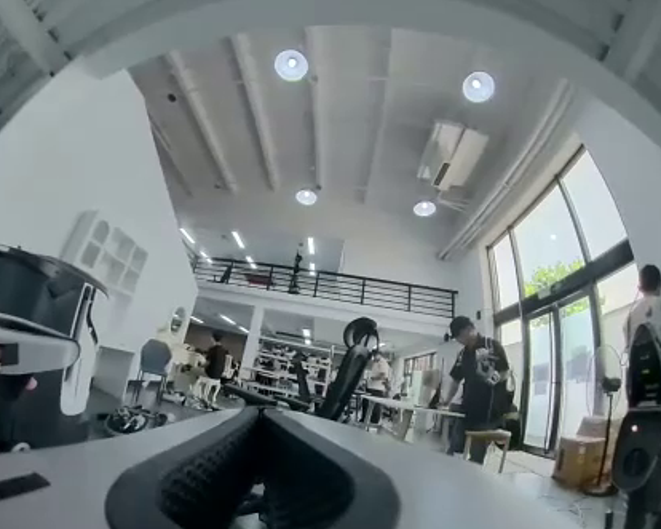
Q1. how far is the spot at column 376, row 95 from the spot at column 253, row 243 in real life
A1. 5.11 metres

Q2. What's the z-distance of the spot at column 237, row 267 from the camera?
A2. 6.92 metres

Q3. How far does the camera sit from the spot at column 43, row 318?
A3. 0.59 metres

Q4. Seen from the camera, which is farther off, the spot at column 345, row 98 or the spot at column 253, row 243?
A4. the spot at column 253, row 243

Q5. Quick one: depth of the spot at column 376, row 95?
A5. 4.68 metres

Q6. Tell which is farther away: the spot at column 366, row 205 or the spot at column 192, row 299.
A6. the spot at column 366, row 205

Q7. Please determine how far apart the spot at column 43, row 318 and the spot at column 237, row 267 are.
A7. 6.51 metres

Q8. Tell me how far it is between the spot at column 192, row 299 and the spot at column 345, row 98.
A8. 5.30 metres

